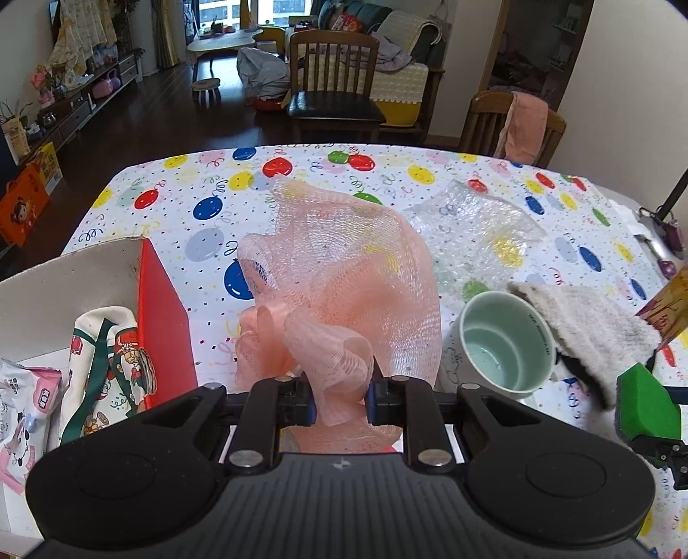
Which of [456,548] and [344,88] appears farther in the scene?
[344,88]

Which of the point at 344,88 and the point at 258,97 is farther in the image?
the point at 258,97

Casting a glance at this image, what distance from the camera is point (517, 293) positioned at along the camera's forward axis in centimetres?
32.5

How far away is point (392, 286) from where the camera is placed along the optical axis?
149 millimetres

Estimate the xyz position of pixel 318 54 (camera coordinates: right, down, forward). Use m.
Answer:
(-0.113, -1.189, 1.338)

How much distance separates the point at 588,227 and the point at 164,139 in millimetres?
2464

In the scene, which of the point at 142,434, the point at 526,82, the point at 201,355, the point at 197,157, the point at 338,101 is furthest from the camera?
the point at 526,82

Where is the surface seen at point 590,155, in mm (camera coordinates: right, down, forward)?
(856, -453, 790)

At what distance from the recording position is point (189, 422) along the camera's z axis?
0.228 ft

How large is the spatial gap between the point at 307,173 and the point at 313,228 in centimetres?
31.2

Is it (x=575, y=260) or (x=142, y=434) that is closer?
(x=142, y=434)

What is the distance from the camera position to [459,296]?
330 mm

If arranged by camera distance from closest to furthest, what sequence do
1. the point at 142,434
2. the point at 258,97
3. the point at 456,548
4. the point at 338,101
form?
the point at 456,548 < the point at 142,434 < the point at 338,101 < the point at 258,97

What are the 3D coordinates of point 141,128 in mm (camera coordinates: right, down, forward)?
(-1635, -1304, 2049)

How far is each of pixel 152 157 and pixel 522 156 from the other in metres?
2.122

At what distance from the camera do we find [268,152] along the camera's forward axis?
0.471 meters

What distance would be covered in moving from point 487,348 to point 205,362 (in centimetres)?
25.8

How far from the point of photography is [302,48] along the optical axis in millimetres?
1342

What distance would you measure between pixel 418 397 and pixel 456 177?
18.49 inches

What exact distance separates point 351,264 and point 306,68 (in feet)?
5.497

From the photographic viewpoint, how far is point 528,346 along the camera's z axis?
0.239m

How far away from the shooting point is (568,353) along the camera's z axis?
0.902 feet

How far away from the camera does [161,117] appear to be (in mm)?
2159
